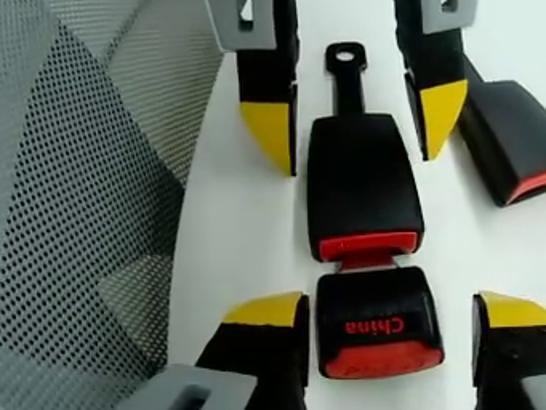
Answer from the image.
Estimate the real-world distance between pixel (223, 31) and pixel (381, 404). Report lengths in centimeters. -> around 17.2 cm
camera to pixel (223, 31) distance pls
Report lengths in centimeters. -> around 11.6 cm
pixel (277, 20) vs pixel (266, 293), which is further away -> pixel (266, 293)
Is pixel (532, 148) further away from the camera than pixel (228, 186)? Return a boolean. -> false
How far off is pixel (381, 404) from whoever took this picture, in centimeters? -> around 13.5 cm
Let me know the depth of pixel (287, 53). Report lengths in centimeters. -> around 12.0 cm
